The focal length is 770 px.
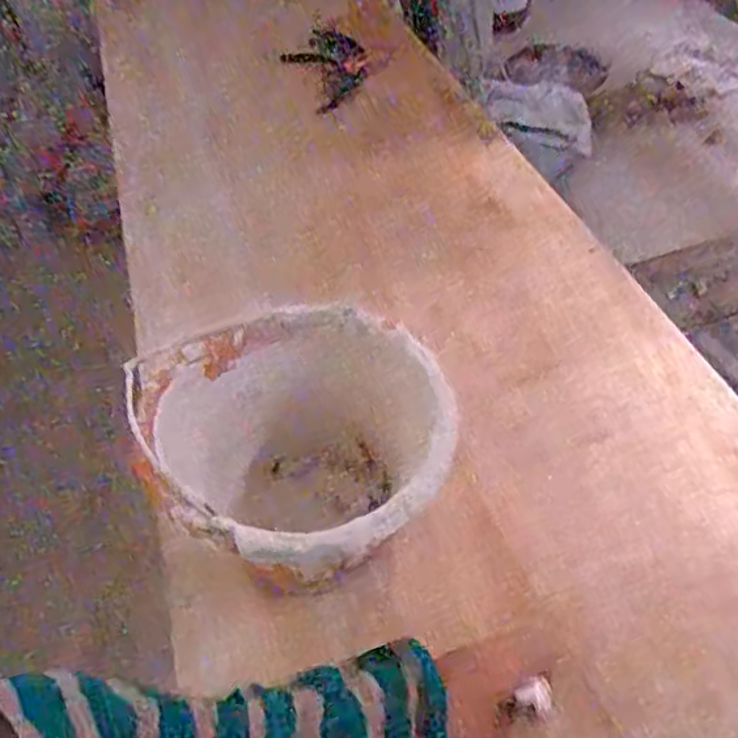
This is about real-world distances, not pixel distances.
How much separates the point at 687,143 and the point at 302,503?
7.338 feet

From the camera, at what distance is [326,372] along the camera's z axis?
706mm

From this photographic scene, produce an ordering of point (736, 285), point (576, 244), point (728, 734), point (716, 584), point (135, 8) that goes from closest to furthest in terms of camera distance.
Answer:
1. point (135, 8)
2. point (728, 734)
3. point (716, 584)
4. point (576, 244)
5. point (736, 285)

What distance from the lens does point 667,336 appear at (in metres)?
0.878

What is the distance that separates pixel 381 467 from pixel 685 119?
221.7cm

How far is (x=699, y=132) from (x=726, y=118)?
0.098m

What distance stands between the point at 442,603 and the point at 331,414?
200mm

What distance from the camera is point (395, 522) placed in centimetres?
54.4

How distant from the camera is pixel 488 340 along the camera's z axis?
86.1 cm

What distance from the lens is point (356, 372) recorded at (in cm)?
71.0

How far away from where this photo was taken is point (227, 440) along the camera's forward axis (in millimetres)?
719

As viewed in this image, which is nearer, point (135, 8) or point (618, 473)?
point (135, 8)

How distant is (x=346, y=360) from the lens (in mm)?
701

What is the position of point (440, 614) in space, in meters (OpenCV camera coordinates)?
(0.062, 0.214, 0.673)

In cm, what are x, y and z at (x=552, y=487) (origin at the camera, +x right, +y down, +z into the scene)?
(17.4, 11.2, 72.8)

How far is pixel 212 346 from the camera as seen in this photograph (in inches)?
26.14

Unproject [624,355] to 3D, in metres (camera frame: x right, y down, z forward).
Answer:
(0.287, -0.015, 0.865)

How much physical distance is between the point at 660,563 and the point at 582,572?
7.0 cm

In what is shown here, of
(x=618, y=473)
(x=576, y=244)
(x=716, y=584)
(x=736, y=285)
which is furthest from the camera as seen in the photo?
(x=736, y=285)

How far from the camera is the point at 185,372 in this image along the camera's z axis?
66.4 cm

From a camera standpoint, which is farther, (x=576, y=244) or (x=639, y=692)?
(x=576, y=244)

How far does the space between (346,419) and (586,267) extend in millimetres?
411
